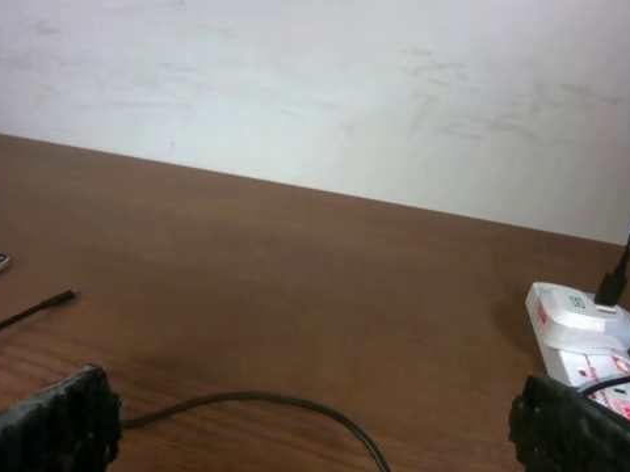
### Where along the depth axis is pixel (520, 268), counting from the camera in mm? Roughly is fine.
499 mm

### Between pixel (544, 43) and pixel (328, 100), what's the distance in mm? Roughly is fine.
270 mm

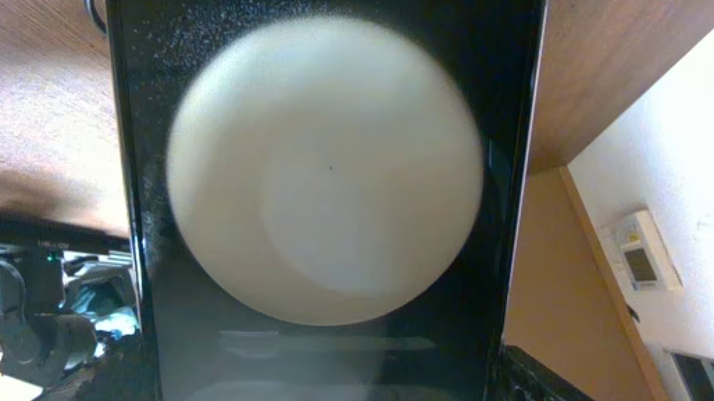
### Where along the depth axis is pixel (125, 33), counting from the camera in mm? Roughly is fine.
72 mm

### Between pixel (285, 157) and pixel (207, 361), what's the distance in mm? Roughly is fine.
45 mm

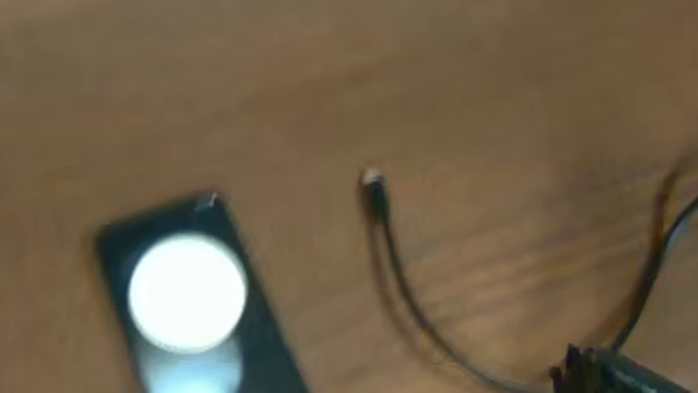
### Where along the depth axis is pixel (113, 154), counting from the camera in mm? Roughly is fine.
375 mm

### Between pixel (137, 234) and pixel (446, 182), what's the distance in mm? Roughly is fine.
173 mm

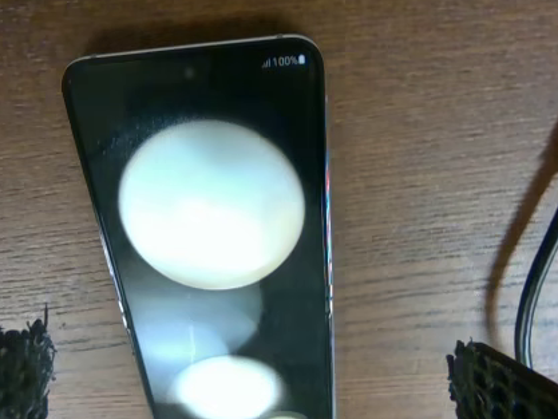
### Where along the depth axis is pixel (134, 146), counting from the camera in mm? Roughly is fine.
122 mm

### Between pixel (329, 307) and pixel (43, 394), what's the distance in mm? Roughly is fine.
88 mm

